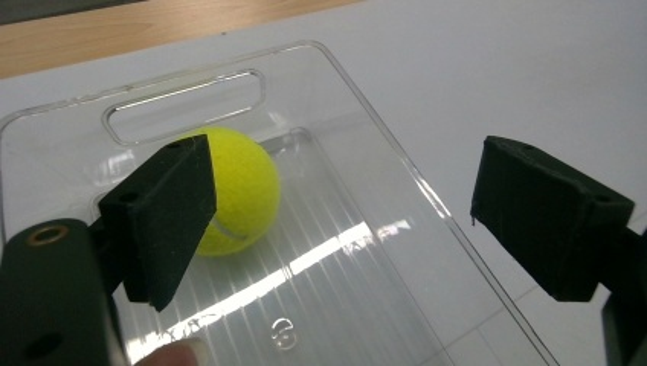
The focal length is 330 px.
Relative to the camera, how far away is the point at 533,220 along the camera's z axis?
80 mm

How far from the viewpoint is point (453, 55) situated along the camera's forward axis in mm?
315

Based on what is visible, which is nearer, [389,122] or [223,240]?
[223,240]

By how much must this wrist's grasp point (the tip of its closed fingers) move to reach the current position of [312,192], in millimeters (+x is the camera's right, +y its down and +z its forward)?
(-12, 11, 114)

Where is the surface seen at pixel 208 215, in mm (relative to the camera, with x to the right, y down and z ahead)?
(-35, 10, 100)

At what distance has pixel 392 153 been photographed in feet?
0.811

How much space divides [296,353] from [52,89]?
260mm

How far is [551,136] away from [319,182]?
205mm

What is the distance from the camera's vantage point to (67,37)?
308mm

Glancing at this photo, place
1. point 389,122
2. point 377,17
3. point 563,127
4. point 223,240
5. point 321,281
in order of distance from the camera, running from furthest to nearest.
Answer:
point 377,17, point 563,127, point 389,122, point 321,281, point 223,240

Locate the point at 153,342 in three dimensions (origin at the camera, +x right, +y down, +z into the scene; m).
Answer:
(-0.086, 0.081, 0.167)

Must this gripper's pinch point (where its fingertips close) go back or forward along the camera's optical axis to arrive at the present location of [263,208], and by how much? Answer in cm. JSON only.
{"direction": "forward", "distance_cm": 6.3}

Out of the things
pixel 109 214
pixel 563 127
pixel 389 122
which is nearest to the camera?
pixel 109 214

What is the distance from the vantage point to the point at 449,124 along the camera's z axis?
0.270m

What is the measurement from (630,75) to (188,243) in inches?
17.56

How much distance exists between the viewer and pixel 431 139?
0.850 feet

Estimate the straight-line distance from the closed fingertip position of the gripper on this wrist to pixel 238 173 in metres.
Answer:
0.071

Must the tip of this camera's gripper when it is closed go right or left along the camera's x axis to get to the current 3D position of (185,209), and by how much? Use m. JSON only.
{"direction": "left", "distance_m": 0.040}

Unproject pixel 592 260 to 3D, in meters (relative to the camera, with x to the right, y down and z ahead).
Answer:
(0.058, 0.017, 0.071)

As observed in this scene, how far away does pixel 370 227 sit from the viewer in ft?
0.702

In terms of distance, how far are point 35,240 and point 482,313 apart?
8.32 inches

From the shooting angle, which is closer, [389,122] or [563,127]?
[389,122]

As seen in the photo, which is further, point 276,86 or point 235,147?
point 276,86

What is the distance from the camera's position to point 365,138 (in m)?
0.252

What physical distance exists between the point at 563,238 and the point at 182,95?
253mm

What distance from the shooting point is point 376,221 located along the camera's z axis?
217 mm

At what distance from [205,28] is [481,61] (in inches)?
10.78
